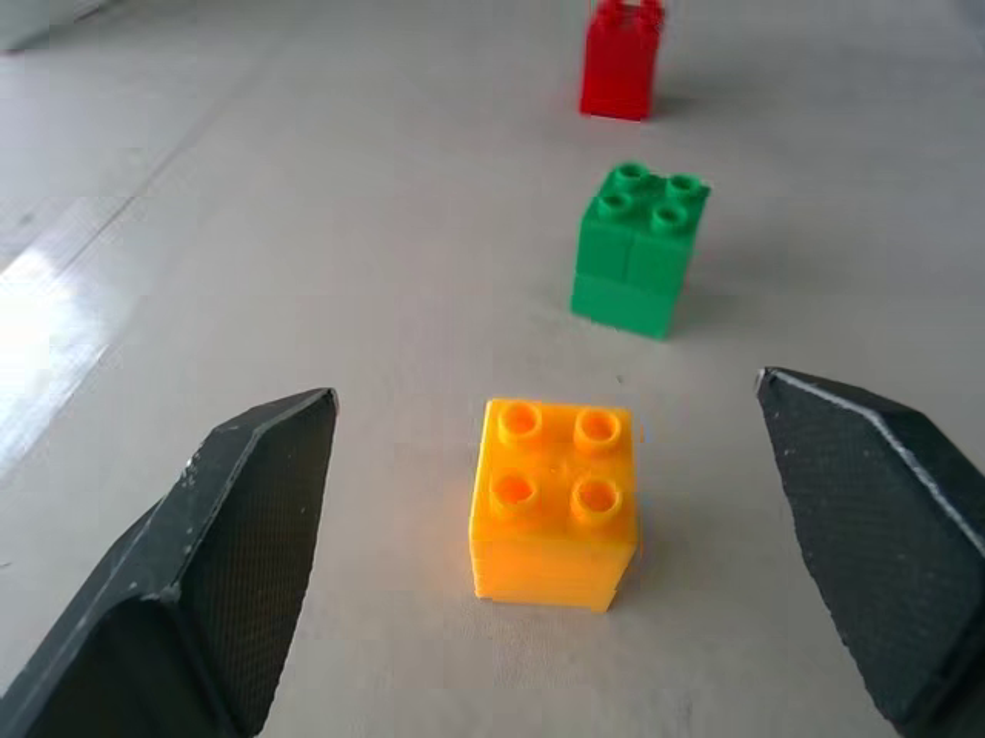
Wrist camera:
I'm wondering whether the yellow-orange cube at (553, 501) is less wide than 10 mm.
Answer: No.
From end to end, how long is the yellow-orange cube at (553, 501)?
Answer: 44 mm.
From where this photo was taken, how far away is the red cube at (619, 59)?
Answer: 253 mm.
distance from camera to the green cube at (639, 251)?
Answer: 168 mm.
